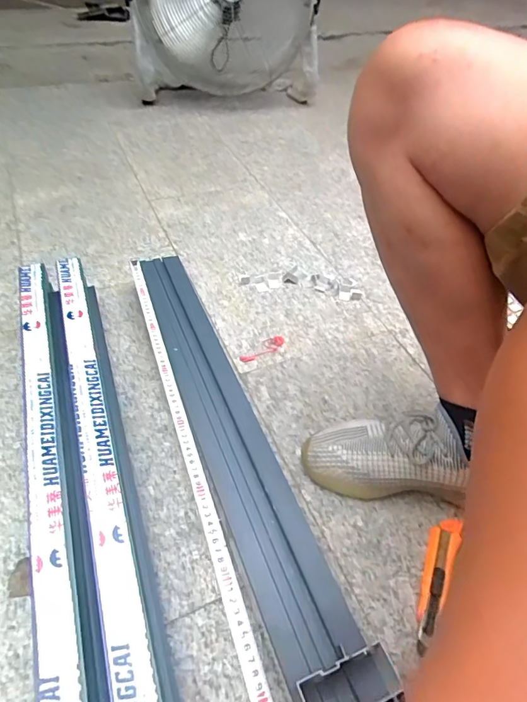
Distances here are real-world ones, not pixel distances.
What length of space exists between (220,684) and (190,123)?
1.507 metres

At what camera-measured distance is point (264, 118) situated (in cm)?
161.1

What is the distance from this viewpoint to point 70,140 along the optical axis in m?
1.388

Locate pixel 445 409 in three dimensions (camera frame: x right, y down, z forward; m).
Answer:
(0.220, 0.070, 0.543)

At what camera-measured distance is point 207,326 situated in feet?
2.412

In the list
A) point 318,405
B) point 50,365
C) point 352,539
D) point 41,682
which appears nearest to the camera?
point 41,682

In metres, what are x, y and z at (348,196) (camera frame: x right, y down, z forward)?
(0.223, -0.407, 1.189)

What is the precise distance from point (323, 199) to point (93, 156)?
0.677m

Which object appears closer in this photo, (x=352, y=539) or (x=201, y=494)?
(x=201, y=494)

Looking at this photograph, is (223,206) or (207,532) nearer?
(207,532)

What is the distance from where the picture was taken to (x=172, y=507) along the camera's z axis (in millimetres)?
587

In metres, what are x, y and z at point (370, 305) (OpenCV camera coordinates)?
(0.210, -0.089, 0.884)

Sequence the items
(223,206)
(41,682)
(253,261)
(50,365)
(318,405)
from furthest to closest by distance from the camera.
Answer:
(223,206) → (253,261) → (318,405) → (50,365) → (41,682)

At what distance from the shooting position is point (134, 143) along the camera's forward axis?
4.586 feet

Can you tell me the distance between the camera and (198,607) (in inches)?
19.97

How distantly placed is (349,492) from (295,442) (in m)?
0.105

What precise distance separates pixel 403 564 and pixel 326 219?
0.795 m

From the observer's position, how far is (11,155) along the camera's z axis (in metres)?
1.289

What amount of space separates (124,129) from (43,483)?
4.325ft

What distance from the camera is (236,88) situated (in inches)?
64.02

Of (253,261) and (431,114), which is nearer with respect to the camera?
(431,114)

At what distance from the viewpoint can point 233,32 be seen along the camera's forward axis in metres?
1.686
